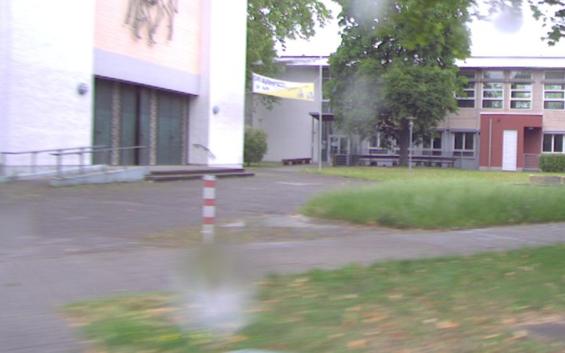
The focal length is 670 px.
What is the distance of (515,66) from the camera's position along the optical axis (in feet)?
170

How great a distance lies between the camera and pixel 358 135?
56.8m

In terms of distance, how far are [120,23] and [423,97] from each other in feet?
70.8

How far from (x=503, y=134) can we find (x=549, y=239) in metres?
36.7

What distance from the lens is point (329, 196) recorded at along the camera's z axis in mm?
14005

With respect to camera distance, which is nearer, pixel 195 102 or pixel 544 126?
pixel 195 102

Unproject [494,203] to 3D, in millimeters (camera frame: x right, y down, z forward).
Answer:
(4363, 566, 13500)

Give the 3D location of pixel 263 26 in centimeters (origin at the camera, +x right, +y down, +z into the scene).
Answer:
(-138, -1118, 5333)

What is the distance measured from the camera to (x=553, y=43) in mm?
13857

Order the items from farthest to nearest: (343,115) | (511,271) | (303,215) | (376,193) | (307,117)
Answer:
(307,117) > (343,115) > (376,193) > (303,215) > (511,271)

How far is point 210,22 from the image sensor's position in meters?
32.2

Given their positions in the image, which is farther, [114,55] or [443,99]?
[443,99]

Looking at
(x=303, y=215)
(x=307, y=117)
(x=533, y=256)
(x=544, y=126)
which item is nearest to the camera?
(x=533, y=256)

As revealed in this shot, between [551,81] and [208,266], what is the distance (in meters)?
58.7

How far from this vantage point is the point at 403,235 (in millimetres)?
10647

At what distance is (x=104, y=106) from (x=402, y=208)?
17.1m

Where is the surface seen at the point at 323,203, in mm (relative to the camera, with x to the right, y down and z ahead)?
(828, 531, 13549)

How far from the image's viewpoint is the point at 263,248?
9.22m

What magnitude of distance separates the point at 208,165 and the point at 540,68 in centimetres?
3113

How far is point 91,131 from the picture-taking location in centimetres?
2468

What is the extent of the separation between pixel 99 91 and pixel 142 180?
4666 mm

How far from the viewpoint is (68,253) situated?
8941mm

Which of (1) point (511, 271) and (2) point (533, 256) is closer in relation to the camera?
(1) point (511, 271)
